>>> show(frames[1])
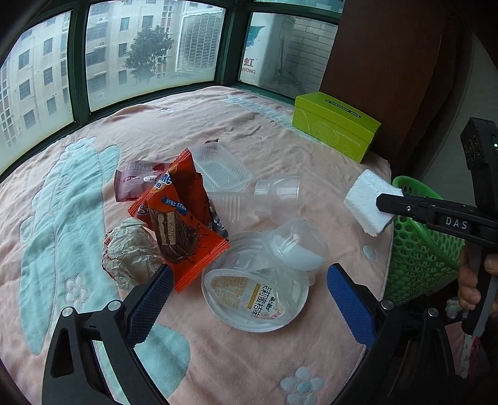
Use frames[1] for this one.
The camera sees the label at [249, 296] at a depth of 0.130 meters.
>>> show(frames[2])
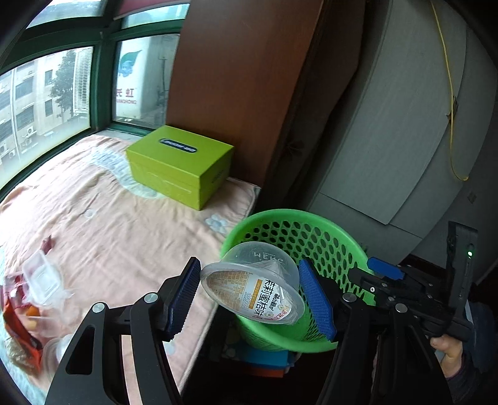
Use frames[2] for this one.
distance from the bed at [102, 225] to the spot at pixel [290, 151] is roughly 0.684 meters
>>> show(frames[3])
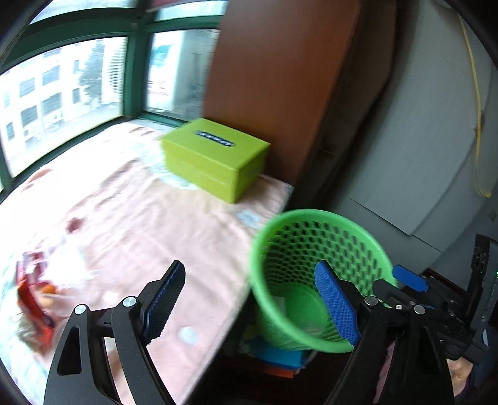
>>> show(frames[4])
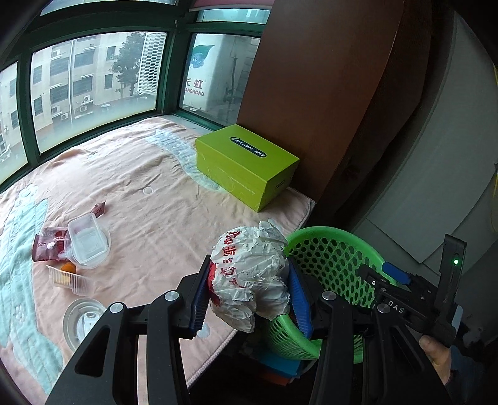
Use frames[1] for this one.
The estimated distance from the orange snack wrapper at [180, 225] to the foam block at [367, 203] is 0.188 meters.
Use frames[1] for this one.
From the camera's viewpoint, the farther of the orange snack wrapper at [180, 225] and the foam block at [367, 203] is the foam block.
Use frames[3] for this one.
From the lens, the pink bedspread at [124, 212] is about 0.316 meters away.
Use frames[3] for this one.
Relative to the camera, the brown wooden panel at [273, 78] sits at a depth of 0.342 meters.
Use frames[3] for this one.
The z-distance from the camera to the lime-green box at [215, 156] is 0.348 meters.
